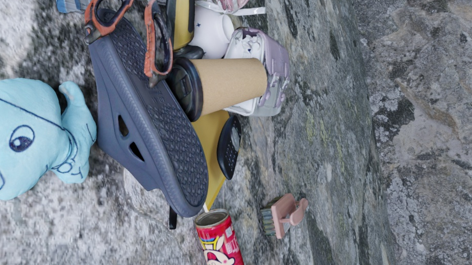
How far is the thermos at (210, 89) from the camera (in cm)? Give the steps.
Opposite edges: (166, 82), (267, 82)
Real size parallel to the image plane ≈ 14.5 cm
Size in pixels = 267 - 166 = 101 px
Focal length ≈ 470 px
Depth = focal length · real size / size in pixels = 470 · 14.5 / 101 = 67.5 cm
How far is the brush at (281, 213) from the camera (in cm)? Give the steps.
Opposite edges: (265, 235), (305, 198)
Real size parallel to the image plane ≈ 10.9 cm
Size in pixels = √((305 - 265)² + (235 - 198)²) = 54 px
Depth = focal length · real size / size in pixels = 470 · 10.9 / 54 = 94.9 cm
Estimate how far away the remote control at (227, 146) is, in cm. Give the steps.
Opposite edges: (234, 114), (224, 176)
Real size parallel to the image plane ≈ 10.2 cm
Size in pixels = √((234 - 224)² + (176 - 114)²) = 63 px
Depth = focal length · real size / size in pixels = 470 · 10.2 / 63 = 76.1 cm
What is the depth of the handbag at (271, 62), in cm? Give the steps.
Opposite edges: (257, 29), (257, 117)
Real size parallel to the image plane ≈ 15.6 cm
Size in pixels = 117 - 29 = 88 px
Depth = focal length · real size / size in pixels = 470 · 15.6 / 88 = 83.3 cm
